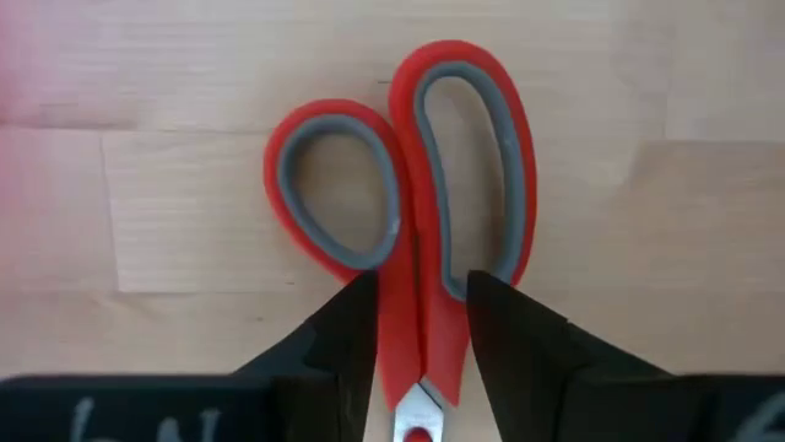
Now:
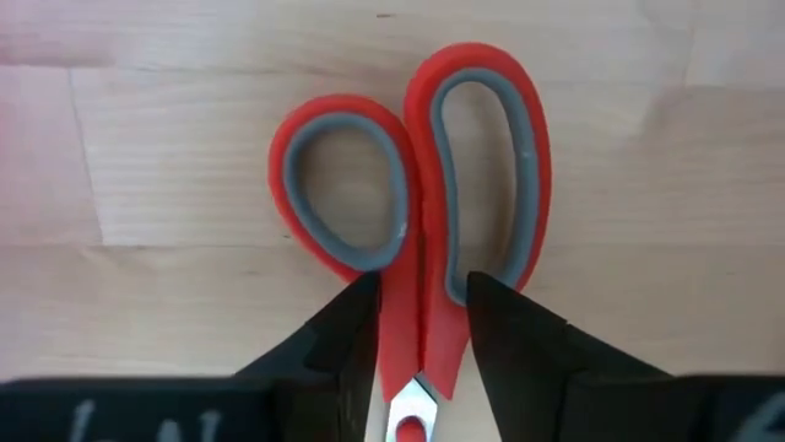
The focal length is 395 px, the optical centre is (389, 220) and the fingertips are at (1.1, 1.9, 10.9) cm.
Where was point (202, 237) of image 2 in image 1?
[212, 283]
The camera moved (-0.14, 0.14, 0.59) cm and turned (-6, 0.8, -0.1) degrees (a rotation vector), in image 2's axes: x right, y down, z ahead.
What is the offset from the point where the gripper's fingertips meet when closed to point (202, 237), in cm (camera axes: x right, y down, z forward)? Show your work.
Same point in image 1: (212, 283)
Lens distortion: small
With the camera's turn undone = (212, 283) rotated by (6, -0.8, 0.1) degrees = (207, 241)
Disparity in x = 207 − 202 = 5 px, too small to triangulate
Depth ≈ 10.2 cm
Right of the camera = (x − centre x) × depth ÷ focal length = (202 − 389) × 10.2 ÷ 395 = -4.8 cm
Down from the camera = (y − centre y) × depth ÷ focal length = (237 − 220) × 10.2 ÷ 395 = 0.4 cm
Offset = (right, down, depth) − fingertips = (-4.8, 0.4, 10.2) − (1.1, 1.9, 10.9) = (-5.9, -1.5, -0.7) cm
Would closing now pinch that exact spot? no
